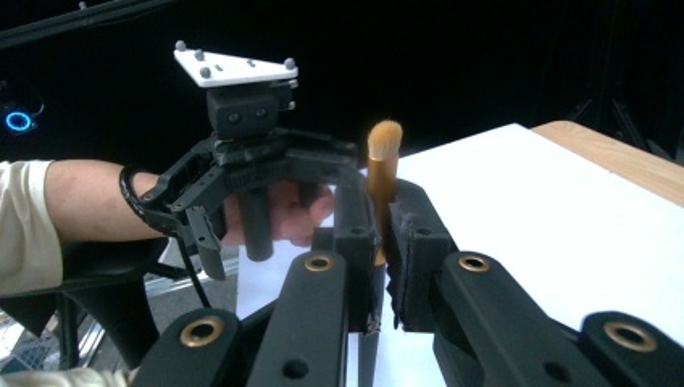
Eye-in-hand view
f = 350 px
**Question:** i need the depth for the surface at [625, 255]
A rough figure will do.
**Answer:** 34 centimeters

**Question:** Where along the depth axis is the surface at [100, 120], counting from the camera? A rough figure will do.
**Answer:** 107 centimeters

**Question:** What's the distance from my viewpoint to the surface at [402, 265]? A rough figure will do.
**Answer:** 8 centimeters

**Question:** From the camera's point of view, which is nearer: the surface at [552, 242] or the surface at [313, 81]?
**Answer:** the surface at [552, 242]

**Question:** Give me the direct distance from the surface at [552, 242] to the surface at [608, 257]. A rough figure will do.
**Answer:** 5 centimeters

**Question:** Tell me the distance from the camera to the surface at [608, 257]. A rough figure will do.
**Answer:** 35 centimeters

